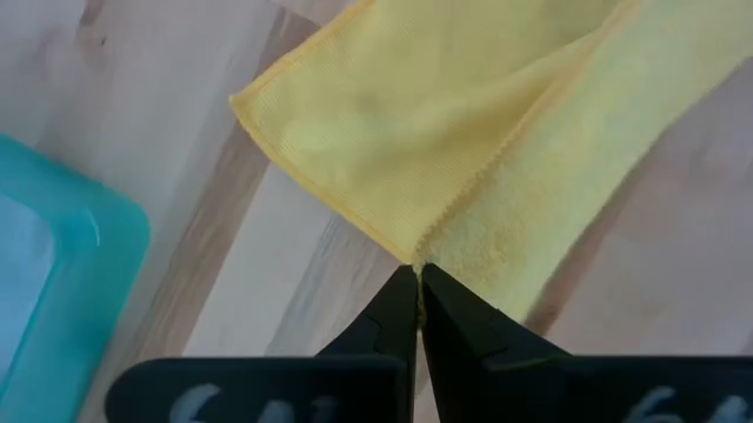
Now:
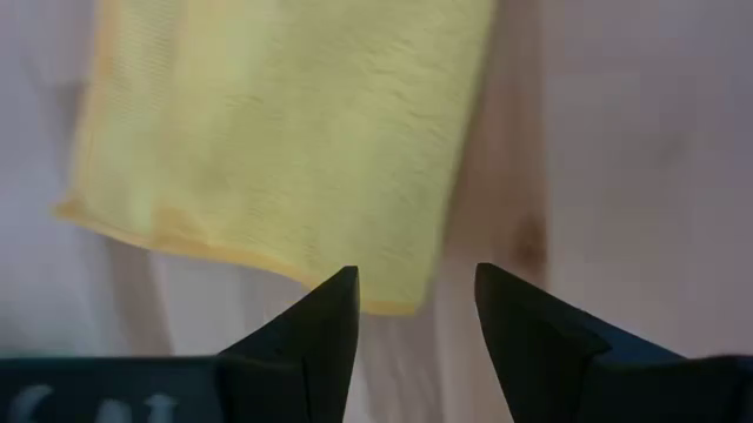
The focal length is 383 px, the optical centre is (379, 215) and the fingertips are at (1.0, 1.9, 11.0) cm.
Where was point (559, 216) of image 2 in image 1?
[574, 306]
